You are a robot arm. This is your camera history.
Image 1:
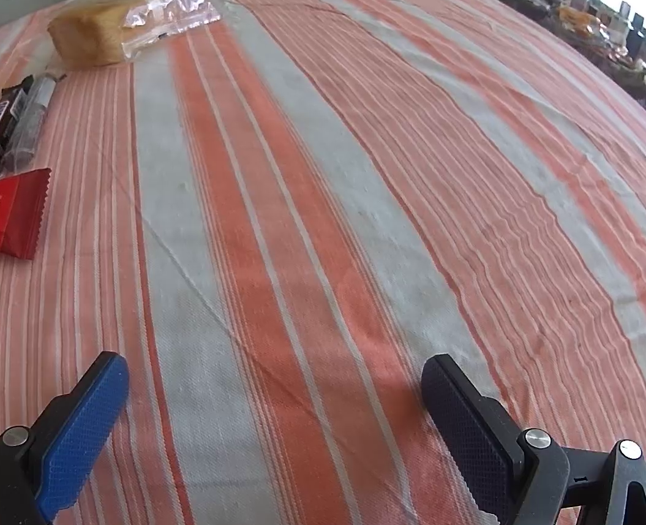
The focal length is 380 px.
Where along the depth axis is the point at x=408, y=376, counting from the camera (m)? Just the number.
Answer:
0.120
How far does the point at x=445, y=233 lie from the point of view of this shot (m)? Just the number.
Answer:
0.155
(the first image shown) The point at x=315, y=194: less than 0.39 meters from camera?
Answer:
Yes.
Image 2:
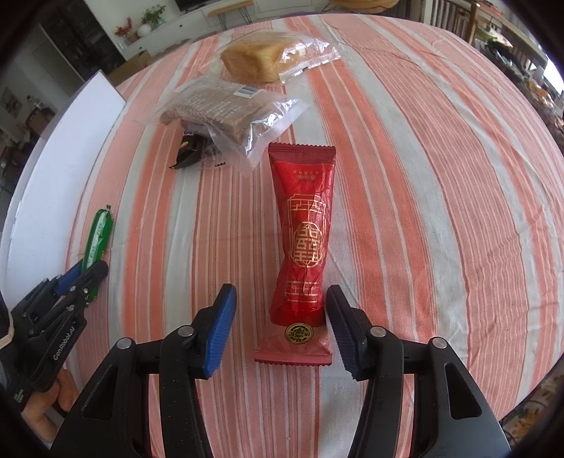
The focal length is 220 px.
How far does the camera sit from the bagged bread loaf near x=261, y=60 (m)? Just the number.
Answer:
0.170
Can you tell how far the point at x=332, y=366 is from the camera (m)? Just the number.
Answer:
0.110
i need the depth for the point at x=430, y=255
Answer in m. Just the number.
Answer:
0.118
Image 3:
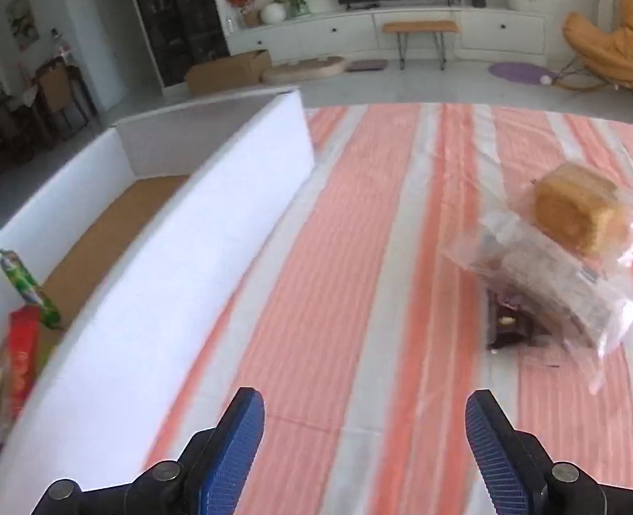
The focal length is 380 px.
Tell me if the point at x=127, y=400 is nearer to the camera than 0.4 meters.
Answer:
Yes.
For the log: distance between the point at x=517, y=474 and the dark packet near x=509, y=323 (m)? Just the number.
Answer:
0.180
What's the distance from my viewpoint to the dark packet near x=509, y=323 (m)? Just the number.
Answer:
0.224
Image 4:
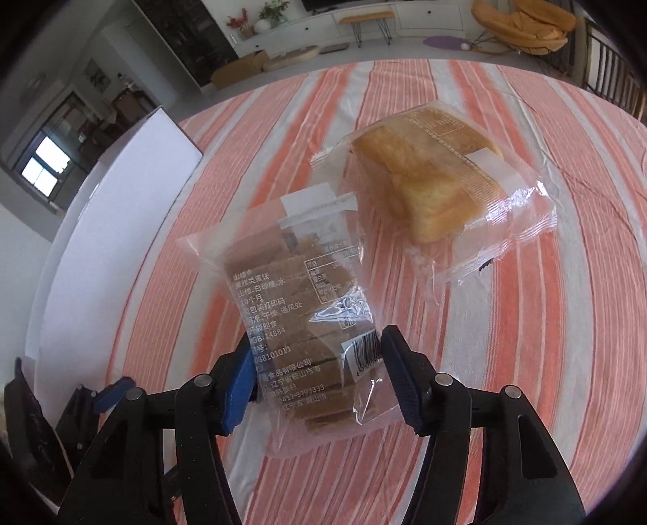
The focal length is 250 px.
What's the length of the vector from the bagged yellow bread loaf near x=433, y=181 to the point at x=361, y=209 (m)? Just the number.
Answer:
0.069
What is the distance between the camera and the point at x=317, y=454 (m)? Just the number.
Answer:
0.111
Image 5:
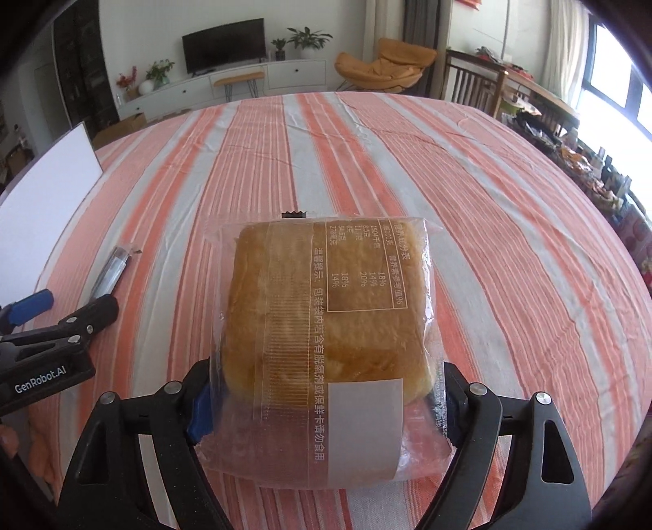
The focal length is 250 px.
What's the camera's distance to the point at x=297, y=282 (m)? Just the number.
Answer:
0.090
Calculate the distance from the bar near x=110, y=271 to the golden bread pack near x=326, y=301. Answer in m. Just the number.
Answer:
0.158
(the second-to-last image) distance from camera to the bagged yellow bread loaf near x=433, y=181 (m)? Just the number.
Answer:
0.105
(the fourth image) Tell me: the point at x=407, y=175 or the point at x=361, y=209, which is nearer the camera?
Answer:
point at x=407, y=175
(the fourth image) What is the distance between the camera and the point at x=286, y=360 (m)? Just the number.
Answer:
0.101
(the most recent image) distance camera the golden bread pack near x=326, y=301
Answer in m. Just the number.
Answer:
0.086
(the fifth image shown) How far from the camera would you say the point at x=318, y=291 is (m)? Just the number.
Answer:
0.088
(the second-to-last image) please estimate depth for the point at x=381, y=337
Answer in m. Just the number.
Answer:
0.107
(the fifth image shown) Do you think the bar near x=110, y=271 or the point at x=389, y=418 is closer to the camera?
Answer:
point at x=389, y=418
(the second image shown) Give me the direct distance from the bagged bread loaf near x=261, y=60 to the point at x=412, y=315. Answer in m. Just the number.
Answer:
0.256
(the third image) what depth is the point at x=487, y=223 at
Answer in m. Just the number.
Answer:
0.265
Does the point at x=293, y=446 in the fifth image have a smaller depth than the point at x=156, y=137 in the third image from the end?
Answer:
Yes.
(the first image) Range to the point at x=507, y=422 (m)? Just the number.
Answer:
0.079
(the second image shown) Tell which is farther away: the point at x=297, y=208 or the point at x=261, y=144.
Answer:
point at x=261, y=144
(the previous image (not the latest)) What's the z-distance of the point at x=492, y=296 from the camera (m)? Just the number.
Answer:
0.115
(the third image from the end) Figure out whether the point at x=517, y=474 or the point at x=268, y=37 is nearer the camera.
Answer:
point at x=517, y=474
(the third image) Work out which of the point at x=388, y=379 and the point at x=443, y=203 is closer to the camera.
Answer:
point at x=388, y=379
